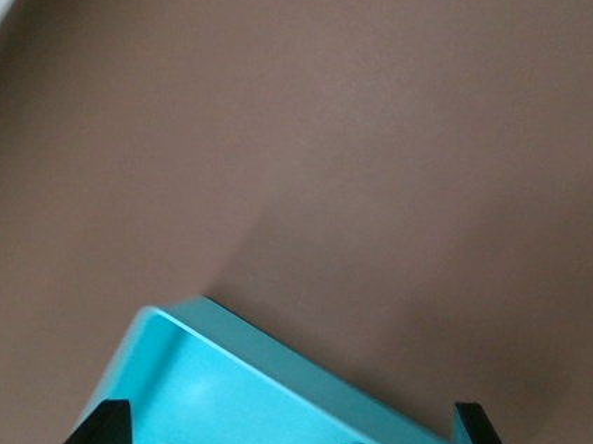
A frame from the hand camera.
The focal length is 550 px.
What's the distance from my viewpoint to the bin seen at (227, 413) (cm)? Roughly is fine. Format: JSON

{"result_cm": 56}

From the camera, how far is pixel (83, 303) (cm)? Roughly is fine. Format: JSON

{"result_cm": 58}

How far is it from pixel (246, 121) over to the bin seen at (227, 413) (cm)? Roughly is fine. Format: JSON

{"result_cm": 29}

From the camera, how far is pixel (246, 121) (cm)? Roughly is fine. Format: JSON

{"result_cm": 53}

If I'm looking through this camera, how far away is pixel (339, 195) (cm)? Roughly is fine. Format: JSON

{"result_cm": 52}

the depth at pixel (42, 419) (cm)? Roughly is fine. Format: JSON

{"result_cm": 60}

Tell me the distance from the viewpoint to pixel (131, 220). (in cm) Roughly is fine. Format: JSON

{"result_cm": 56}

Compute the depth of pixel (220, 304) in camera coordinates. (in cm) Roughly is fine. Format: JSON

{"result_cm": 55}

